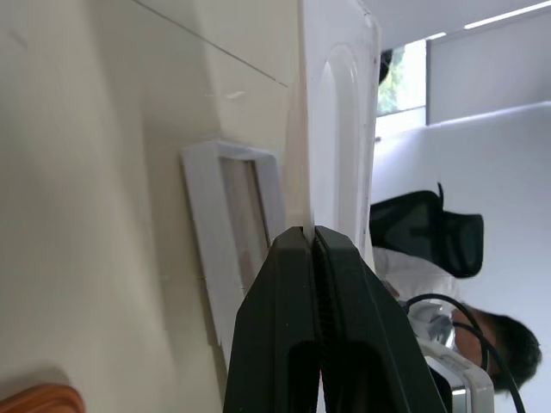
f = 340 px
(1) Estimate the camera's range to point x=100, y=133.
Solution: 14.3 cm.
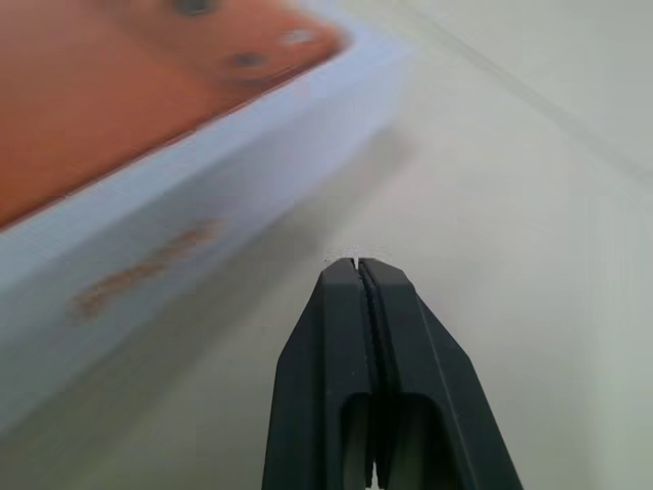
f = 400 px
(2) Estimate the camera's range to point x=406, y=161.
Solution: 15.9 cm.
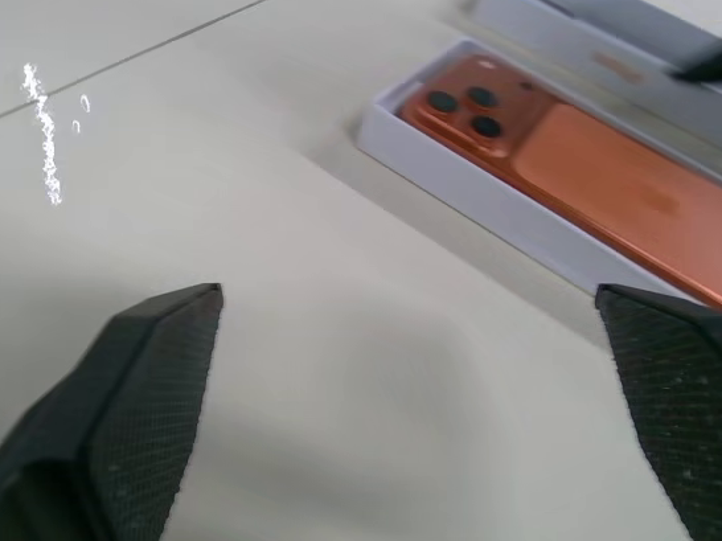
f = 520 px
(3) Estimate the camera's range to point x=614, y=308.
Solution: 9.2 cm.
